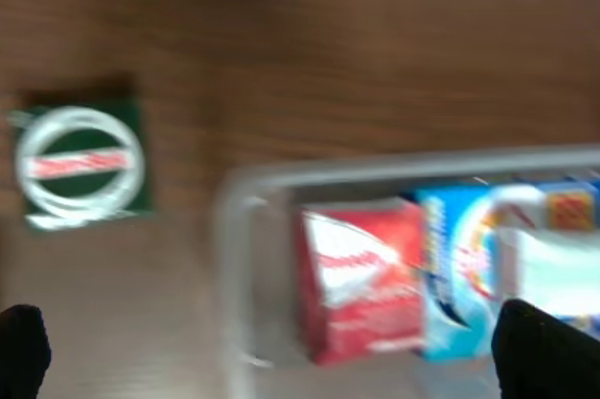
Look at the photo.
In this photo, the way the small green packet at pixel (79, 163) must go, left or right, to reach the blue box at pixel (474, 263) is right.
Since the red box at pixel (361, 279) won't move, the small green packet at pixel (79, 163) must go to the right in the image to meet it.
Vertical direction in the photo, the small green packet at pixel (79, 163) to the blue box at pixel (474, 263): down.
